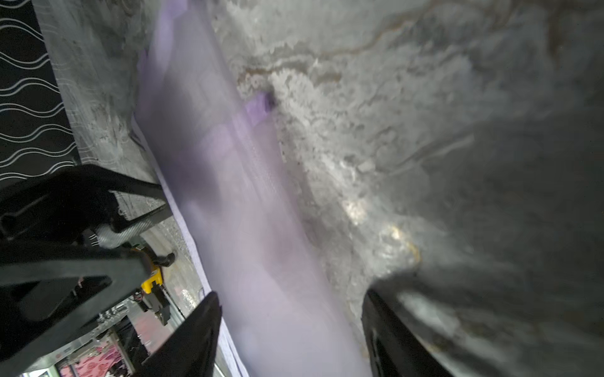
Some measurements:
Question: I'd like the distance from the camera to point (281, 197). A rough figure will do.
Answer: 0.11 meters

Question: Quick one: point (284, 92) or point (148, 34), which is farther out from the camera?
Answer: point (148, 34)

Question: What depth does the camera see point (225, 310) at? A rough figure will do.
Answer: 0.20 meters

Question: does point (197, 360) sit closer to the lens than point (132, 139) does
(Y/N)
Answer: Y

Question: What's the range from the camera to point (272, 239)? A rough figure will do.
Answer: 0.12 meters

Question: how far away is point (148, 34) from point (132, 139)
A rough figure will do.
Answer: 0.11 meters

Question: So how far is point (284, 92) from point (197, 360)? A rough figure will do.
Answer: 0.10 meters

